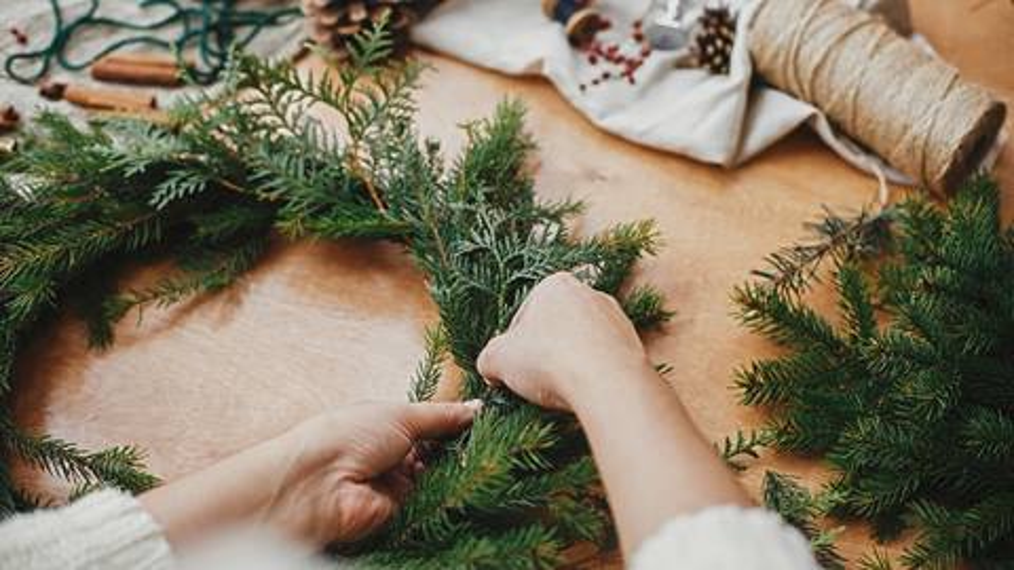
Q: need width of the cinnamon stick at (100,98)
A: 0.014 meters.
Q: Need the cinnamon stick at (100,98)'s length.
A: 0.085 meters.
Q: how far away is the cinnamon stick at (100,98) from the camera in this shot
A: 1.050 meters.
